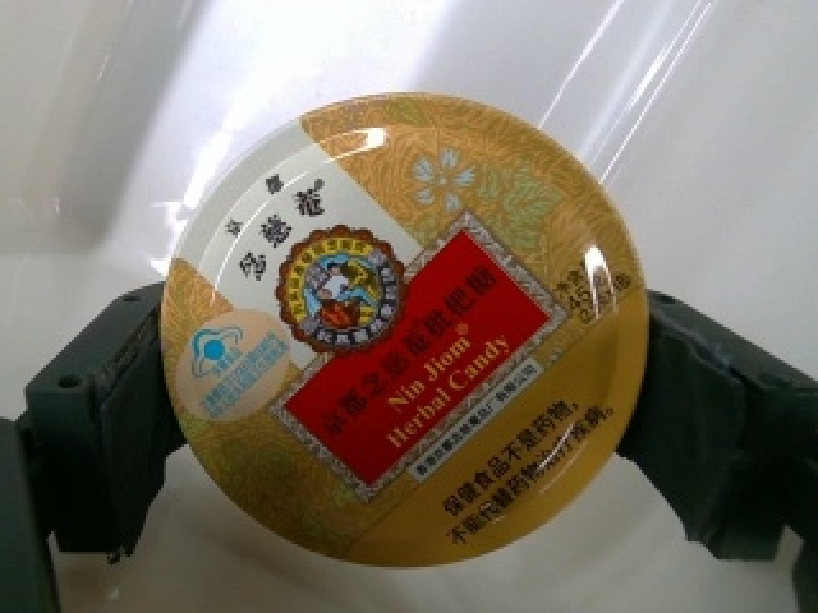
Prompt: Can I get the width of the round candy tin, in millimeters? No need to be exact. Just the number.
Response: 65

